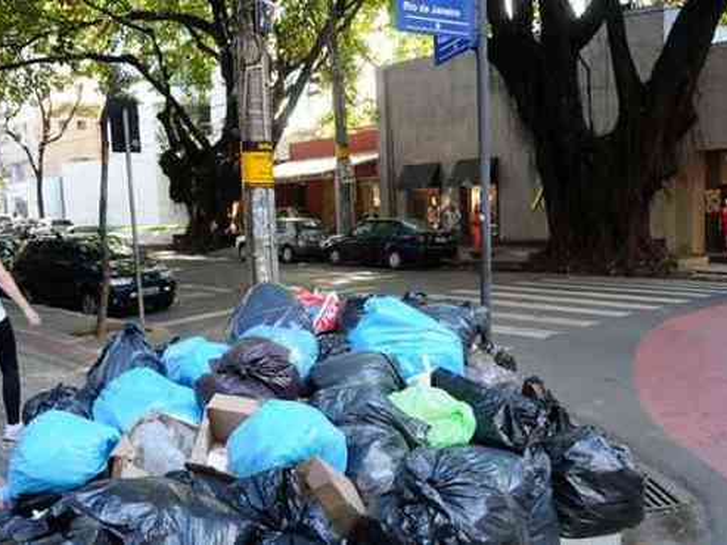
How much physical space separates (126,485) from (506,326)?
793 centimetres

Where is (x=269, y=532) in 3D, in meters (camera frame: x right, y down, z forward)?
(-0.35, 0.97, 2.66)

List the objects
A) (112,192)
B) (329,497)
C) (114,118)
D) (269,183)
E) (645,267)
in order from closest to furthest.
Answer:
(329,497) → (269,183) → (114,118) → (645,267) → (112,192)

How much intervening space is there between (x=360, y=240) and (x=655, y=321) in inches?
431

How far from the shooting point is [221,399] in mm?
3473

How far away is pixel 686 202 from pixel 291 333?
19.0 meters

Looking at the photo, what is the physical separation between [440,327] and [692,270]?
44.6 ft

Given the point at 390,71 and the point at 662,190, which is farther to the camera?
the point at 390,71

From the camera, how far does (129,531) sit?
8.11ft

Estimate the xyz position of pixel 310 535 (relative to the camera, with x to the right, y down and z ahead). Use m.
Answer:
(-0.20, 0.97, 2.63)

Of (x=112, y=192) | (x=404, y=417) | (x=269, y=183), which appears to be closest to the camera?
(x=404, y=417)

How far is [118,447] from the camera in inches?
126

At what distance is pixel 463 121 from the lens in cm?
2467

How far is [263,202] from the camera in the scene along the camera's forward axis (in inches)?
241

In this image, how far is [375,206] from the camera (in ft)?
96.3

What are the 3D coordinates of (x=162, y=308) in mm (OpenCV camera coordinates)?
(-3742, 673, 13167)

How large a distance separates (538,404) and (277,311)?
71.6 inches

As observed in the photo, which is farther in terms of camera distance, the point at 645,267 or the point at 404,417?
the point at 645,267

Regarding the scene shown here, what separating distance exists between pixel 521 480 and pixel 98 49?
25846mm

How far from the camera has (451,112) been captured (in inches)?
979

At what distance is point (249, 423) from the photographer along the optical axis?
3.12 m

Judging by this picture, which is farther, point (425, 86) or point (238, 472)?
point (425, 86)

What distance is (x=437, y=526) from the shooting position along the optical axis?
107 inches
